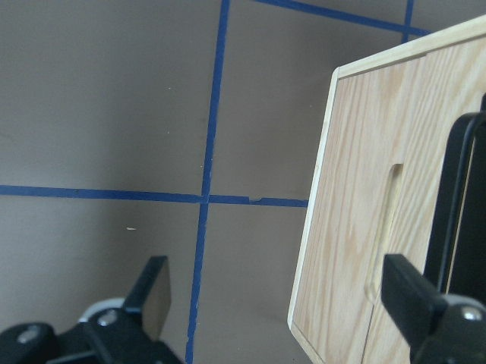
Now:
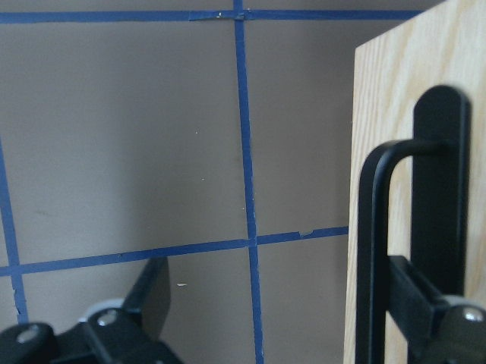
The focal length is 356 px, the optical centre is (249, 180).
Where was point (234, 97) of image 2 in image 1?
[209, 62]
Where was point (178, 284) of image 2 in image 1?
[128, 228]
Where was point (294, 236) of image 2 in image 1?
[243, 200]
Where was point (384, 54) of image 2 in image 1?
moved
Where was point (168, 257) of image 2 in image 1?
[123, 200]
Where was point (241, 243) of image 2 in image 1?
[193, 198]
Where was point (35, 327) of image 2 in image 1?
on the gripper
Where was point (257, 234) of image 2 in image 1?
[210, 193]
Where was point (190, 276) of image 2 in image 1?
[141, 222]
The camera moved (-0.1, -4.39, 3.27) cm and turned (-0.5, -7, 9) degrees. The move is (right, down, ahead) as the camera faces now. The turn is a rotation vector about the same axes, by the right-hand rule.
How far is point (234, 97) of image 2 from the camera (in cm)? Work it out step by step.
Same point in image 1: (209, 62)
Lens distortion: small
Without the rotation = (209, 62) rotated by (0.5, 7, -9) degrees = (234, 64)
Disparity in y = 64 - 97 = -33 px
Pixels from centre = 64 - 180 = -116 px
Depth = (focal length × move down - pixels from centre × move ahead) / disparity = (356 × (-4.39) - (-116) × 3.27) / (-33) = (-1562.84 - (-379.32)) / (-33) = -1183.52 / (-33) = 35.9 cm
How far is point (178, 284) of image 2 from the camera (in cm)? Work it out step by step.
Same point in image 1: (128, 228)
Lens distortion: small
Without the rotation = (128, 228) rotated by (0.5, 7, -9) degrees = (183, 238)
Disparity in y = 238 - 284 = -46 px
Pixels from centre = 238 - 180 = 58 px
Depth = (focal length × move down - pixels from centre × move ahead) / disparity = (356 × (-4.39) - 58 × 3.27) / (-46) = (-1562.84 - 189.66) / (-46) = -1752.5 / (-46) = 38.1 cm
